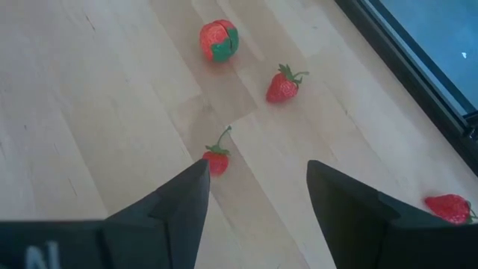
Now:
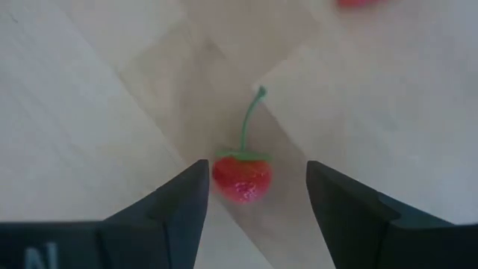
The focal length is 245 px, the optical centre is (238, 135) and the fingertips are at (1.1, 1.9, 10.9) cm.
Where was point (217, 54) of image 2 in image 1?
[212, 110]
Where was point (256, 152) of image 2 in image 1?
[222, 149]
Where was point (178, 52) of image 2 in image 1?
[196, 106]
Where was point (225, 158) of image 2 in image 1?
[208, 151]
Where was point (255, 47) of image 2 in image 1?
[230, 110]
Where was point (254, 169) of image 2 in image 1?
[220, 158]
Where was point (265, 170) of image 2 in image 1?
[225, 160]
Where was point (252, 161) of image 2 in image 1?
[219, 153]
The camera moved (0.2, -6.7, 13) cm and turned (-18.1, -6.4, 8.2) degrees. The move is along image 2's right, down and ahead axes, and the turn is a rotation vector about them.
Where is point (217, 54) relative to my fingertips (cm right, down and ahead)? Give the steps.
Same point in image 1: (212, 110)
Lens distortion: small, but the point shifts too little to triangulate reliably
Depth ≈ 11.8 cm
Right of the camera = (x - centre x) · depth / focal length = (217 - 238) · 11.8 / 245 = -1.0 cm
Down from the camera = (y - centre y) · depth / focal length = (54 - 135) · 11.8 / 245 = -3.9 cm
From the fingertips = (right, down, depth) - fingertips = (-1.0, -3.9, 11.8) - (1.1, 1.9, 10.9) = (-2.1, -5.8, 0.9) cm
Would closing now pinch that exact spot? no
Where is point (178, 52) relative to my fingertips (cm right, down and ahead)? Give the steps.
Same point in image 1: (196, 106)
Lens distortion: small
With the camera's turn undone = (196, 106) rotated by (18.1, 6.4, -8.2) degrees = (212, 28)
Disparity in x = 212 - 178 = 34 px
Pixels from centre = 212 - 238 = -26 px
Depth = (focal length · move right - pixels from centre · move ahead) / disparity = (245 · 0.2 - (-26) · 13) / 34 = (49 - (-338)) / 34 = 387 / 34 = 11.4 cm
Right of the camera = (x - centre x) · depth / focal length = (178 - 238) · 11.4 / 245 = -2.8 cm
Down from the camera = (y - centre y) · depth / focal length = (52 - 135) · 11.4 / 245 = -3.9 cm
From the fingertips = (right, down, depth) - fingertips = (-2.8, -3.9, 11.4) - (1.1, 1.9, 10.9) = (-3.9, -5.8, 0.5) cm
Would closing now pinch that exact spot? no
